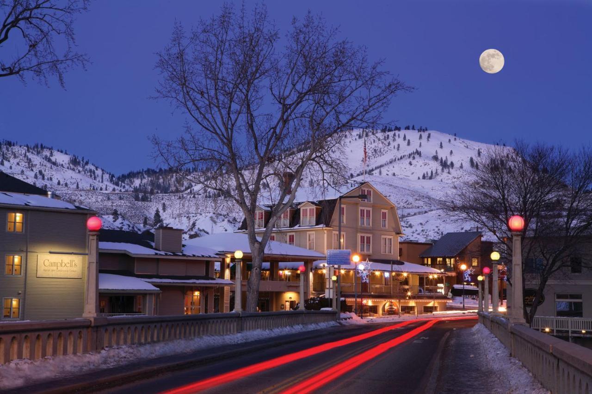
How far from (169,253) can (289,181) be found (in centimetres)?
2205

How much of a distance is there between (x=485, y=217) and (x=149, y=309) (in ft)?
81.9

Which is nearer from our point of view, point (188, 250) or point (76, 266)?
point (76, 266)

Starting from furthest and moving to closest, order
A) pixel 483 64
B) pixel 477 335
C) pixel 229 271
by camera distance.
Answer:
1. pixel 229 271
2. pixel 483 64
3. pixel 477 335

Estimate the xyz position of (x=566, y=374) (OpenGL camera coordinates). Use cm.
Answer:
(363, -239, -933)

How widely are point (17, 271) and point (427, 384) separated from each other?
38.0 meters

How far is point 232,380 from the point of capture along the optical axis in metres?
15.1

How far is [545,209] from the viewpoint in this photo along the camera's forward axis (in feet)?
152

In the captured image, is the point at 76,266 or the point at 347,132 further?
the point at 76,266

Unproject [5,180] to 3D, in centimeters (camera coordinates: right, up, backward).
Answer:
(-2133, 119, -5103)

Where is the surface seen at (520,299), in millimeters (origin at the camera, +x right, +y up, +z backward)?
(5300, -2413, -16391)

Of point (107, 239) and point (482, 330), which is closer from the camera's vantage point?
point (482, 330)

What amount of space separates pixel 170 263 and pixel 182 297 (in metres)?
3.01

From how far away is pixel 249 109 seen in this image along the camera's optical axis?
33938 mm

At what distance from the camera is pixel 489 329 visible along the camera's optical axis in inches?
1209

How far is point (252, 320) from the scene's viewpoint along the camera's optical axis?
2942 cm

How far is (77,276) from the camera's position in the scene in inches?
1932

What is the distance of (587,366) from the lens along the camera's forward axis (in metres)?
7.48

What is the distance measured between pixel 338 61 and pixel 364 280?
4179cm

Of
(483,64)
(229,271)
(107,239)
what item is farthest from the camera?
(229,271)

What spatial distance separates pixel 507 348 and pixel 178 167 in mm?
19351

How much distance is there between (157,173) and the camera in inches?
1528

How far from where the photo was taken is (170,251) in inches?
2216
